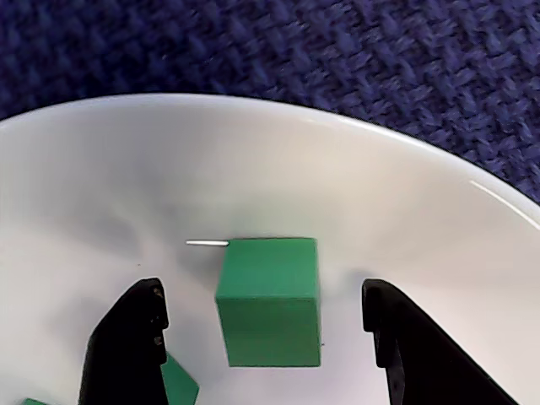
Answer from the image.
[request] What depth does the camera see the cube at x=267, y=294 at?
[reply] approx. 9.1 centimeters
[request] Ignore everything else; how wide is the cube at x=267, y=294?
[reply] approx. 2.1 centimeters
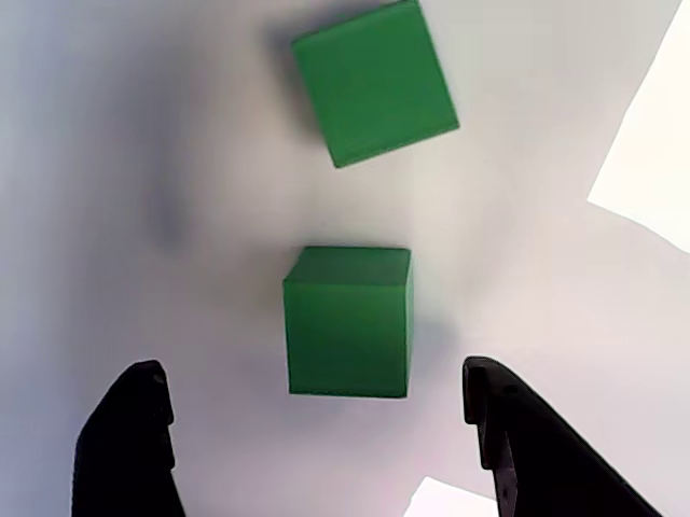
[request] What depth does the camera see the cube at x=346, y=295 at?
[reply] approx. 10.2 centimeters
